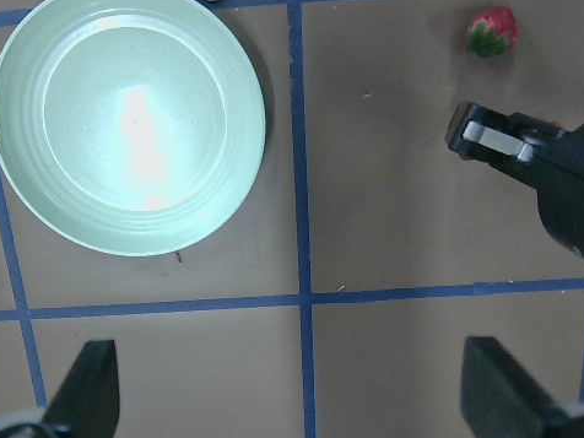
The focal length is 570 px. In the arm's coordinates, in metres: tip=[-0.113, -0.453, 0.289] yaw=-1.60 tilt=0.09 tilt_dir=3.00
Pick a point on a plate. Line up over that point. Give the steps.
Plate: pixel (128, 113)
Where the gripper would land: (274, 151)
Gap right in the picture ≈ -0.108 m
Gap up in the picture ≈ 0.031 m
Picture right, in the arm's axes = (cos(yaw), sin(yaw)) = (cos(-1.60), sin(-1.60)) = (-0.029, -1.000)
Picture up, in the arm's axes = (-sin(yaw), cos(yaw)) = (1.000, -0.029)
Move = gap right · picture right + gap up · picture up = -0.108 · (-0.029, -1.000) + 0.031 · (1.000, -0.029) = (0.034, 0.107) m
Target = tip + move = (-0.113, -0.453) + (0.034, 0.107) = (-0.079, -0.346) m
Length of the move = √(0.034² + 0.107²) = 0.112 m
Lined up to begin with (within 0.02 m)? 0.112 ≥ 0.02, so no
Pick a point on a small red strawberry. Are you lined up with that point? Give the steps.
Small red strawberry: pixel (492, 28)
Where the gripper would land: (274, 151)
Gap right in the picture ≈ 0.145 m
Gap up in the picture ≈ 0.086 m
Picture right, in the arm's axes = (cos(yaw), sin(yaw)) = (cos(-1.60), sin(-1.60)) = (-0.029, -1.000)
Picture up, in the arm's axes = (-sin(yaw), cos(yaw)) = (1.000, -0.029)
Move = gap right · picture right + gap up · picture up = 0.145 · (-0.029, -1.000) + 0.086 · (1.000, -0.029) = (0.082, -0.147) m
Target = tip + move = (-0.113, -0.453) + (0.082, -0.147) = (-0.031, -0.600) m
Length of the move = √(0.082² + (-0.147)²) = 0.168 m
Lined up (within 0.02 m)? 0.168 ≥ 0.02, so no
